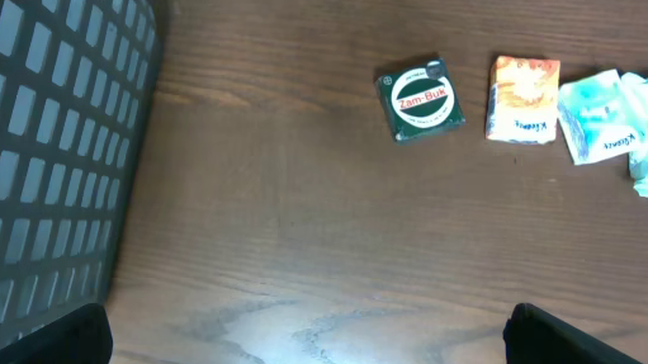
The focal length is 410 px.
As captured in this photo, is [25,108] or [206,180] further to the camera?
[206,180]

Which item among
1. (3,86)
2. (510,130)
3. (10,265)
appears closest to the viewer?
(3,86)

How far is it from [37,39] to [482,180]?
1.179ft

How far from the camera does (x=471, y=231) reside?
386 millimetres

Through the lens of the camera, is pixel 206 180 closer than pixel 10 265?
No

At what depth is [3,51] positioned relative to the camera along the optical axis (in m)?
0.19

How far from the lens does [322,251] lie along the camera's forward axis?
386 mm

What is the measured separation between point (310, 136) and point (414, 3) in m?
0.17

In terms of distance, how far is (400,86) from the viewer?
0.38m

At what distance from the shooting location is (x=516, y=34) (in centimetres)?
40.9

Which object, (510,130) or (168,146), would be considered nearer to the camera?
(510,130)

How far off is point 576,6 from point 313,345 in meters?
0.41

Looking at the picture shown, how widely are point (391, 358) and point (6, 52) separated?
1.176ft

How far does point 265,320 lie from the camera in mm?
379

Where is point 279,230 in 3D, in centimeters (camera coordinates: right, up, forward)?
(-4.2, -4.6, 38.9)

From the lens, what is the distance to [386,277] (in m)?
0.38

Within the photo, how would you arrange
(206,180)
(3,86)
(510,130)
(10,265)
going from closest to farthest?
1. (3,86)
2. (10,265)
3. (510,130)
4. (206,180)

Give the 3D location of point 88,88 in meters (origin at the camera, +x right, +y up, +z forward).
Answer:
(-0.161, 0.064, 0.271)

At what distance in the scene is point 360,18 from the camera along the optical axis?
414 mm

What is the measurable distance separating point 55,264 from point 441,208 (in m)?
0.32

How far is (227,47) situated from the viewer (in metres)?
0.41

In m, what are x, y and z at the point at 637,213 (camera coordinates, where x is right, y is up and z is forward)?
(0.285, -0.029, 0.386)

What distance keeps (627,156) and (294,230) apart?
31.6 cm
